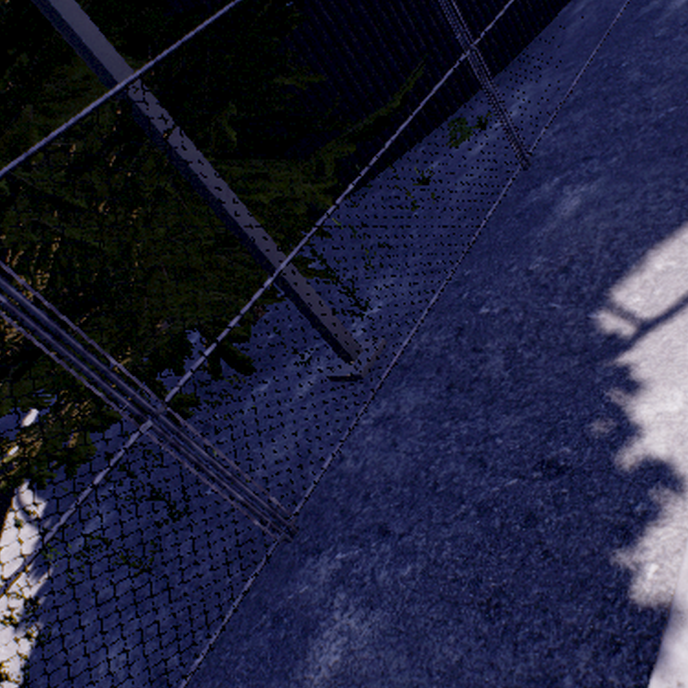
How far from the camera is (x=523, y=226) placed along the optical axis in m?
6.09

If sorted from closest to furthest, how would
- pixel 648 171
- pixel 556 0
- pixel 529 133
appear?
pixel 648 171
pixel 529 133
pixel 556 0

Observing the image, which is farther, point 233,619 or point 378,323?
point 378,323

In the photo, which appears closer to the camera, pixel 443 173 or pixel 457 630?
pixel 457 630

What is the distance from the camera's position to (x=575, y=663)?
9.47 ft

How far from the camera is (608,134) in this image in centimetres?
644

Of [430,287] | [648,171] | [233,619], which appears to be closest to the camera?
[233,619]

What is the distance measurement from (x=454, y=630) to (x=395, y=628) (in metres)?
0.37

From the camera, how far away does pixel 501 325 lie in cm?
522

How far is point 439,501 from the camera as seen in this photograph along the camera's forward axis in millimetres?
4024

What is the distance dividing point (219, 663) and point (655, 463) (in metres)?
3.28

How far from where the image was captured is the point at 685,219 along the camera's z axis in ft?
15.9

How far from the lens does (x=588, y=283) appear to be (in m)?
4.98

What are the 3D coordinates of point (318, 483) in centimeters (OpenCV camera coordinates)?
(-20, 120, 499)

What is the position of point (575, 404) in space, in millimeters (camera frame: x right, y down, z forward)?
(1701, 446, 4119)

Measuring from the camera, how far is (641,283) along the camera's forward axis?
185 inches

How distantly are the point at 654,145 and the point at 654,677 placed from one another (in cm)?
526

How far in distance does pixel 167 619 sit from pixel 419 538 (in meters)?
2.44

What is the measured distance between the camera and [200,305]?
6.20m

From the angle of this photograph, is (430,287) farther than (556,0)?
No

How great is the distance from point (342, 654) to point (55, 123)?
531 centimetres

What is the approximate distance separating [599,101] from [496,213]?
2158 mm

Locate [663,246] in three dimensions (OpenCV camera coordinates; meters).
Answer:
(2.71, -0.82, 4.78)
